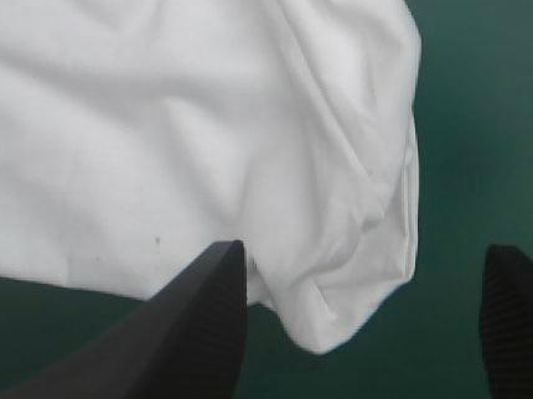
1. the move, not forward, that aims the claw at the shirt at (334, 315)?
A: 1.1cm to the left and 8.5cm down B: 1.1cm to the left and 8.5cm up
A
2. Please report the distance between the lens and the shirt at (334, 315).
A: 50.9cm B: 35.4cm C: 24.6cm
C
